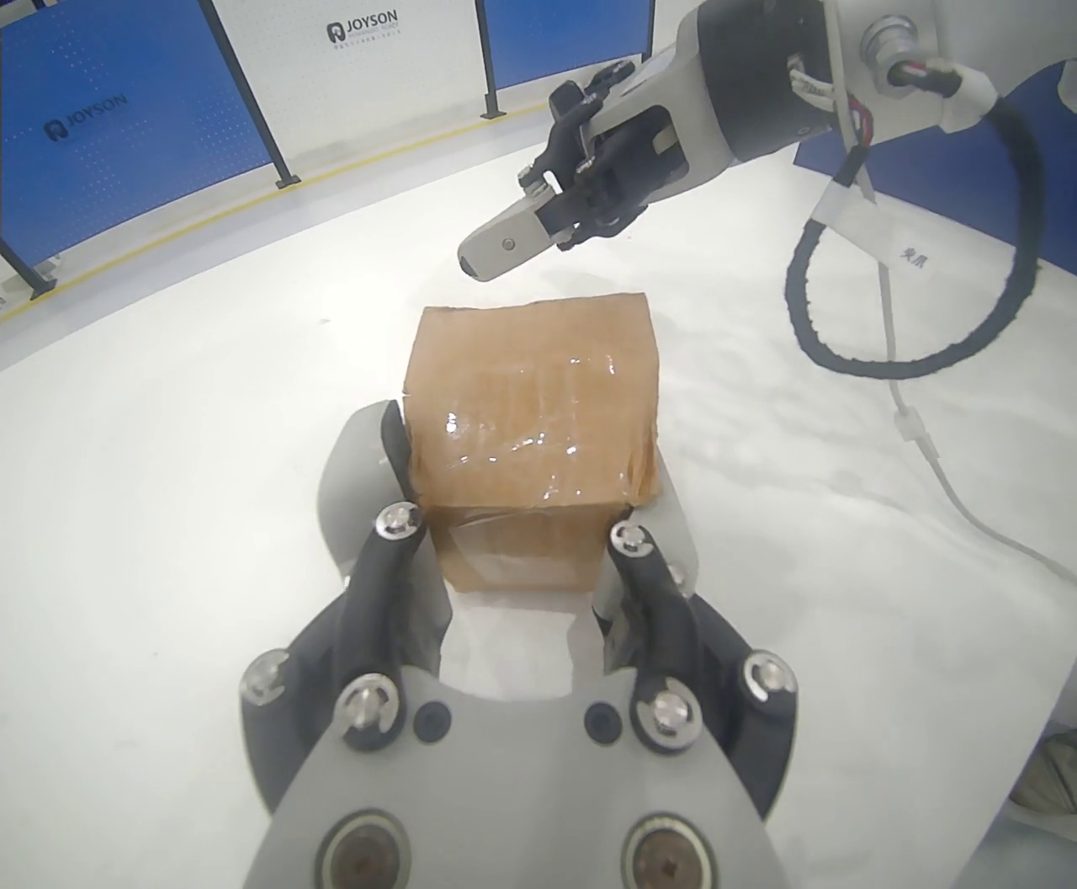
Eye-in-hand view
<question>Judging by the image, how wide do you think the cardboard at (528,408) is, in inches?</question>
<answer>2.7 inches.</answer>
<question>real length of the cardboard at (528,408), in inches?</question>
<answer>3.9 inches.</answer>
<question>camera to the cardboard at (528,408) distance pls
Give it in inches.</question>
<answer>4.6 inches.</answer>
